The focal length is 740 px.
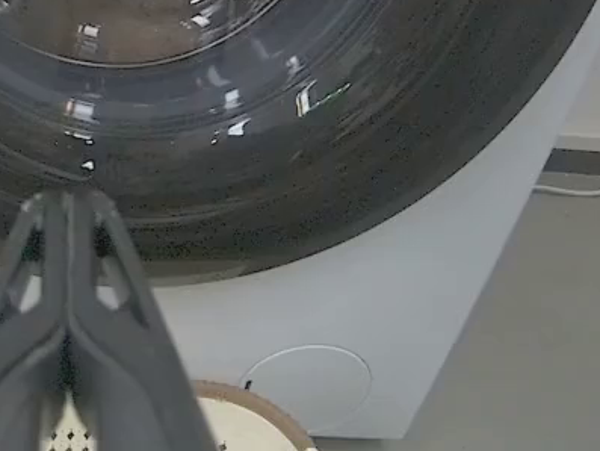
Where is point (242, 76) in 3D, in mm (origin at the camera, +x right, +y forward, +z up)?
(-36, 488, 96)

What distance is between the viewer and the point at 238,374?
640 millimetres

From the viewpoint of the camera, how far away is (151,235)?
46.8cm

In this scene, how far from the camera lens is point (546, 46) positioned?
448 millimetres

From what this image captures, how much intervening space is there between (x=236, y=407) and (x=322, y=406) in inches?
5.69

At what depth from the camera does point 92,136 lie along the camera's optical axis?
1.509 ft

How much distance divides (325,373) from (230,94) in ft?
0.92

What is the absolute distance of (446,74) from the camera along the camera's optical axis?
0.45 meters

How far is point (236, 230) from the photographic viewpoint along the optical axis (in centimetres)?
48.1

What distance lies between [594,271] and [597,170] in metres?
0.27

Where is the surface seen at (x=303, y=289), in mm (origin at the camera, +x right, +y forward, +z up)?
(0, 598, -50)

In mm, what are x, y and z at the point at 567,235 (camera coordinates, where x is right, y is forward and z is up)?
(360, 1180, -11)

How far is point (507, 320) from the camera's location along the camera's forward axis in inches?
38.66

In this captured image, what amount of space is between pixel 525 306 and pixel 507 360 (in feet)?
0.38

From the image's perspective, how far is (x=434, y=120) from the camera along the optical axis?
46.4 centimetres

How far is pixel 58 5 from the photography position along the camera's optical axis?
452mm
